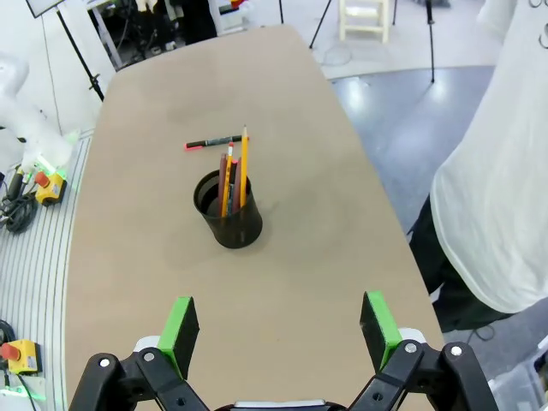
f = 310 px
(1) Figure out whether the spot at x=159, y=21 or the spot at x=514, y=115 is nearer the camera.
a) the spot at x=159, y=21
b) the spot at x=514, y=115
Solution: b
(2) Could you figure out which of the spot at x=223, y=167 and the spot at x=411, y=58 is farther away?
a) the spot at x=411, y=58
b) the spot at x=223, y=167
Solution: a
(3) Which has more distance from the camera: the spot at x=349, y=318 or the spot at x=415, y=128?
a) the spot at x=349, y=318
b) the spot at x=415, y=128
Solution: b
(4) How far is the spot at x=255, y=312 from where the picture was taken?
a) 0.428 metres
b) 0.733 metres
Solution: a
